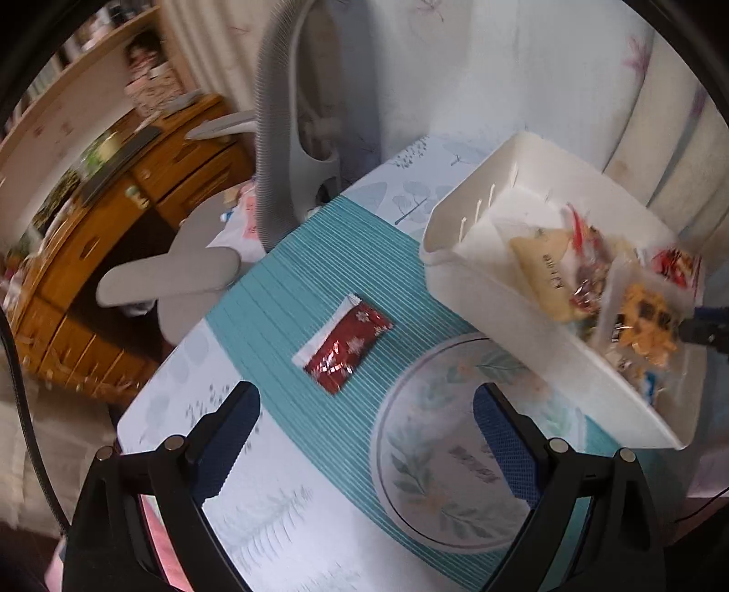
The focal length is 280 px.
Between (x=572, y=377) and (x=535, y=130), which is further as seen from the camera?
(x=535, y=130)

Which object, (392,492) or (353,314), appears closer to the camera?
(392,492)

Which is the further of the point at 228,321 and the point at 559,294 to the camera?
the point at 228,321

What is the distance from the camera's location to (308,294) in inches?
11.37

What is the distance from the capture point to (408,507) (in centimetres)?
18.8

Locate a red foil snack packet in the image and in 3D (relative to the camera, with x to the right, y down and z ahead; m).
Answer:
(344,349), at (-0.016, 0.035, 0.243)

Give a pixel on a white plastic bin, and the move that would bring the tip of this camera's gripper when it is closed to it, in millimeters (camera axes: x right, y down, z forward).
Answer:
(479, 291), offset (86, -48, 64)

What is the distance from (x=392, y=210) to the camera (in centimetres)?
32.8

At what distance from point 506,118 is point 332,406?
1.423 ft

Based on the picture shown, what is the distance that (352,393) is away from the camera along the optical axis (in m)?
0.239

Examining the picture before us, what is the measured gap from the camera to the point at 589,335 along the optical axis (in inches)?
7.93

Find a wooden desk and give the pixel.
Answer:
(113, 218)

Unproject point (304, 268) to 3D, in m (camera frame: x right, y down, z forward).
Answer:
(-0.065, -0.044, 0.304)

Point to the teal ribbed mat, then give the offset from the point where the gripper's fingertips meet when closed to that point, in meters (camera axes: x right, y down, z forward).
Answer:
[292, 273], offset (-0.078, -0.074, 0.173)

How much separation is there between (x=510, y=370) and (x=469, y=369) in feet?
0.134

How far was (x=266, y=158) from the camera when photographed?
26.0 centimetres

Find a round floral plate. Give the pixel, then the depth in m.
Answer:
[456, 455], 0.203 m

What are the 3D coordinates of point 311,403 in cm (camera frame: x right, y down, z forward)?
(-4.6, 8.4, 23.8)

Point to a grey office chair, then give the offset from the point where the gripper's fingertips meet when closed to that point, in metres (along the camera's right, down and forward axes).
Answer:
(281, 135), offset (-0.088, -0.222, 0.122)

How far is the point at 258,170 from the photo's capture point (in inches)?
10.70

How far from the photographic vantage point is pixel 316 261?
306mm

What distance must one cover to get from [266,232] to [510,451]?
0.387 meters

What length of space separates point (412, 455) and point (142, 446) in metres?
0.311
